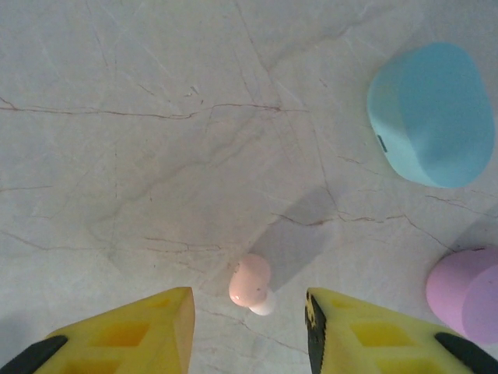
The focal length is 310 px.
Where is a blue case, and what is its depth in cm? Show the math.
Pixel: (432, 113)
Edge pixels: (410, 50), (454, 187)
Span in the image = sqrt((454 - 410)^2 + (187 - 50)^2) = 144 px
Actual span: about 5.8 cm
Distance from the camera = focal length * actual span / span in the image = 310 * 5.8 / 144 = 12.5 cm
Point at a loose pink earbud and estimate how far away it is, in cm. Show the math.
Pixel: (250, 281)
Edge pixels: (246, 306), (267, 262)
Span in the image = sqrt((267 - 246)^2 + (306 - 262)^2) = 49 px
Actual span: about 1.9 cm
Distance from the camera = focal length * actual span / span in the image = 310 * 1.9 / 49 = 12.0 cm
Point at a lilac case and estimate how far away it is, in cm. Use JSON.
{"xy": [462, 291], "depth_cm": 13.8}
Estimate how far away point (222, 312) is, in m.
0.133
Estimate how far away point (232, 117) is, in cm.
12.3
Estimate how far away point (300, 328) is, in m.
0.144
